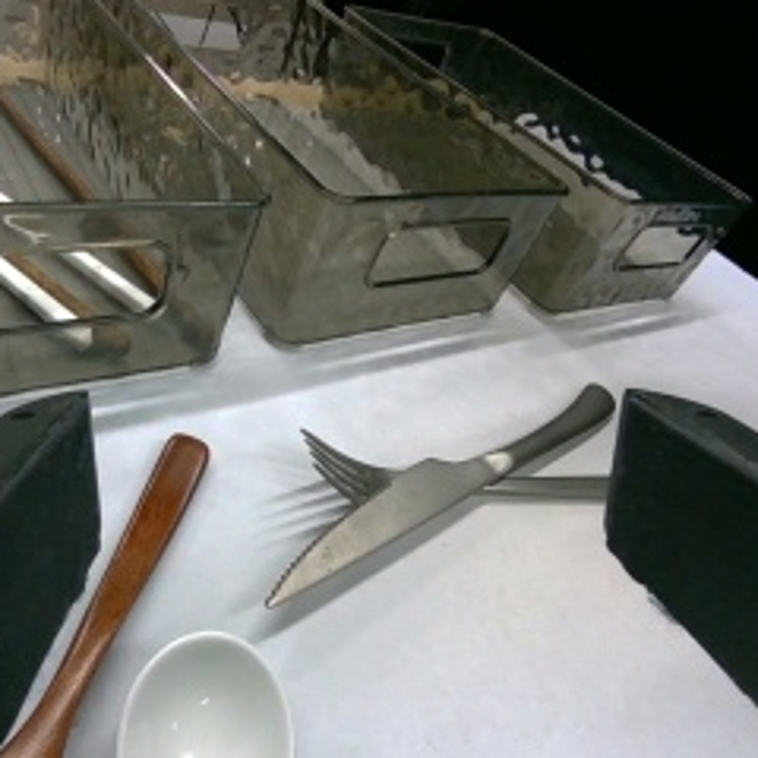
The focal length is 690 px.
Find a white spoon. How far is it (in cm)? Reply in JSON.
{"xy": [203, 709], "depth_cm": 18.0}
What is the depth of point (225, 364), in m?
0.284
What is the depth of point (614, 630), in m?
0.244
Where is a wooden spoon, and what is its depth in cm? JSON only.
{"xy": [159, 513], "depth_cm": 21.5}
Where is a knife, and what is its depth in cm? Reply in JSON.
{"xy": [437, 481], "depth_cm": 25.6}
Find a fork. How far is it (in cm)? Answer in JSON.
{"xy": [358, 478], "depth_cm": 25.3}
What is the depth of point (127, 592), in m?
0.193
